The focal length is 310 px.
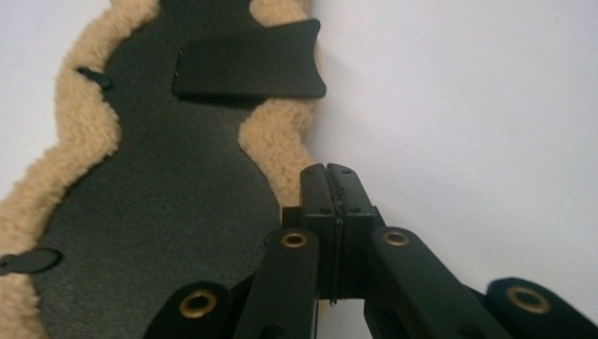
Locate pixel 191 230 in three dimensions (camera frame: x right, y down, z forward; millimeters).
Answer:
(-33, 19, 95)

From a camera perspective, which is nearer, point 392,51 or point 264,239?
point 264,239

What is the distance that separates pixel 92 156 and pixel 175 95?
0.147 feet

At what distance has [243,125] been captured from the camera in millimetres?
122

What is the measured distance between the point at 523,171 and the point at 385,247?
5.37 inches

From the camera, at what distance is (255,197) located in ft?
0.343

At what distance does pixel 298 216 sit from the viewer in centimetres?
8.9

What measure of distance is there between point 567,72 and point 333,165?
18.4cm

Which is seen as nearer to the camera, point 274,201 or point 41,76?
point 274,201

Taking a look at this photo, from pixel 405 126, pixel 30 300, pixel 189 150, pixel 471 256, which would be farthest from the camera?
pixel 405 126

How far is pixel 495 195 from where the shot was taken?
155mm

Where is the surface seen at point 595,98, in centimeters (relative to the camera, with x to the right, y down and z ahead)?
(17.9, -4.3, 18.3)

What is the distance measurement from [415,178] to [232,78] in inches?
4.09

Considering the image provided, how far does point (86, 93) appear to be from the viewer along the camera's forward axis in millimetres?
142

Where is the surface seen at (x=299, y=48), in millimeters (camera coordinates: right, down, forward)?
(1, -58, 147)

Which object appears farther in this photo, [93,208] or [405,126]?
[405,126]

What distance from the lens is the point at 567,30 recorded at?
8.22 inches

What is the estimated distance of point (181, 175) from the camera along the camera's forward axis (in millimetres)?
108

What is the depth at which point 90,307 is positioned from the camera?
0.085 meters

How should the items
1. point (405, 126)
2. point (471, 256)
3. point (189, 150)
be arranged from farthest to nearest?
point (405, 126) > point (471, 256) > point (189, 150)

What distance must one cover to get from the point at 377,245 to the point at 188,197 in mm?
65

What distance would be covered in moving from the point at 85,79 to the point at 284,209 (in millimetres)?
124

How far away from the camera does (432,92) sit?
0.183m
